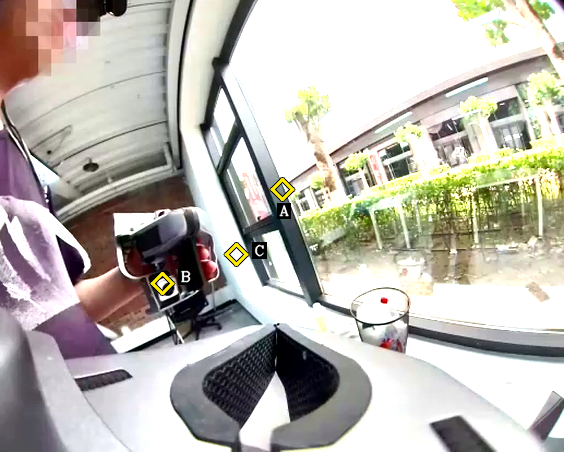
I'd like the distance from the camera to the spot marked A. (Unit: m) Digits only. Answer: 0.99
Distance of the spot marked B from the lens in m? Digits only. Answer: 0.15
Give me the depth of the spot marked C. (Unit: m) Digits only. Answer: 1.60
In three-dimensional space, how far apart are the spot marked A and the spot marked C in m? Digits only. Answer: 0.92
